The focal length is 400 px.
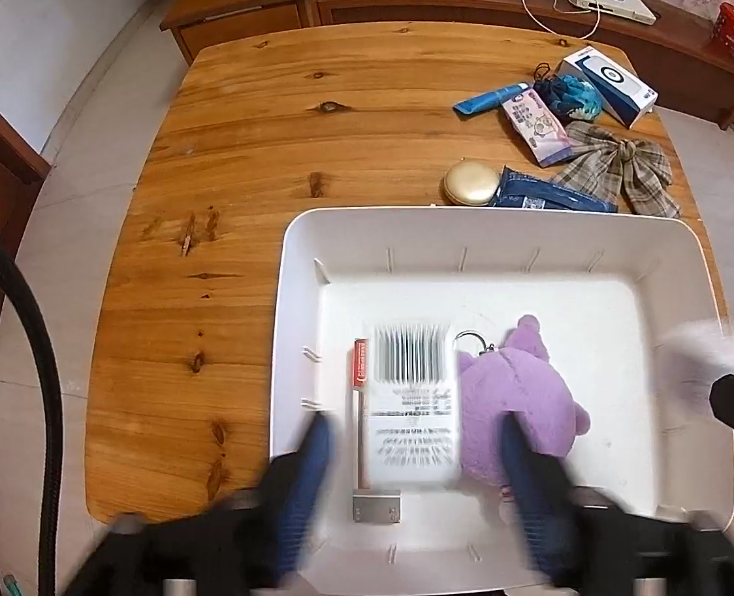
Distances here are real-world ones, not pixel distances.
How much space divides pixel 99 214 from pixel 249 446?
1.392m

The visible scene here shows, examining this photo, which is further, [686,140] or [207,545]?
[686,140]

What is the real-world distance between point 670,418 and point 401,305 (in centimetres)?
23.9

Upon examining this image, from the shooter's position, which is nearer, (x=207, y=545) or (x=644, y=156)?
(x=207, y=545)

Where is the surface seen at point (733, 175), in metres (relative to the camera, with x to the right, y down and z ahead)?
(1.359, -0.499, 0.984)

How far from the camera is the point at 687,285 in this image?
0.231 meters

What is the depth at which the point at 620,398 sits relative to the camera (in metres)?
0.263

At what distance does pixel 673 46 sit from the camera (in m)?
0.825

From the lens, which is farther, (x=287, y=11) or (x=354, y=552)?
(x=287, y=11)

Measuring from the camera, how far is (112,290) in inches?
13.94

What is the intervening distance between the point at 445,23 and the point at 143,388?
559 mm

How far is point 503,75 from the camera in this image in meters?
0.397

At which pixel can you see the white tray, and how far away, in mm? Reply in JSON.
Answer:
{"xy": [691, 249], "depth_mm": 224}

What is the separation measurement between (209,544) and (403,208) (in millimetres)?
226

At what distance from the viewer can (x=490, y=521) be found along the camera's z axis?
24.2 cm

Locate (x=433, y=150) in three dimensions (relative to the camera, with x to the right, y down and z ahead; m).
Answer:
(0.061, -0.143, 0.364)

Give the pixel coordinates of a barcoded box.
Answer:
(413, 406)

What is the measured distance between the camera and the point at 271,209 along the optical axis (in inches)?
14.26

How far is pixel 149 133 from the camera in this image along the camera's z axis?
4.409ft
